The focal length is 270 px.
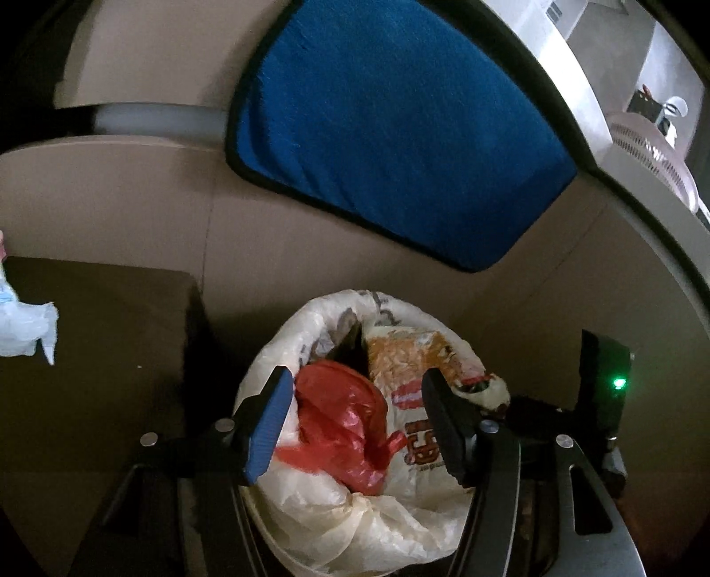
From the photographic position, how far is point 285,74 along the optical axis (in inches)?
4.62

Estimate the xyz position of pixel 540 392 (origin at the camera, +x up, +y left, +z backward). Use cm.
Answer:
(-13.9, -27.8, -32.8)

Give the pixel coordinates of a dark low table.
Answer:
[98, 355]

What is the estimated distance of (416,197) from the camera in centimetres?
22.7

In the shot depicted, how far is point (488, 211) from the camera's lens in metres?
0.264

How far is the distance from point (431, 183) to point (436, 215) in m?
0.041

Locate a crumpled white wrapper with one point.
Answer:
[25,329]

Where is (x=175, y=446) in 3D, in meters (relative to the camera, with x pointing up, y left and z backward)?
(-0.046, 0.057, -0.063)

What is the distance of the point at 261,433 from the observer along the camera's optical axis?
0.076 metres

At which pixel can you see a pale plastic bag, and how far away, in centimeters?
[355,524], 11.0 centimeters

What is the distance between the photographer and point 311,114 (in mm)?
145

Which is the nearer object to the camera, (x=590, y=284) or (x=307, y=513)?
(x=307, y=513)

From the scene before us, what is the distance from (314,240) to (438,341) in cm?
14.2

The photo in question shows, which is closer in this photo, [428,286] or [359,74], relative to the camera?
[359,74]

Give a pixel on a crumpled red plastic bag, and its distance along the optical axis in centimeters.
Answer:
[342, 422], 15.0 centimeters

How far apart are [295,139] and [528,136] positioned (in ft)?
0.732

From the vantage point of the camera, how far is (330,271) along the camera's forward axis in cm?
27.6

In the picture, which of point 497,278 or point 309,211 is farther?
point 497,278

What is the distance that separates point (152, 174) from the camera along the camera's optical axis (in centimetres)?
14.1

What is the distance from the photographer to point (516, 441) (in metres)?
0.063

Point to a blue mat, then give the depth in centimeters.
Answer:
[391, 133], 17.3 centimeters

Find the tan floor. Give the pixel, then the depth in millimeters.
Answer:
[133,213], 155 millimeters

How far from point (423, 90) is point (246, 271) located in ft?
0.706
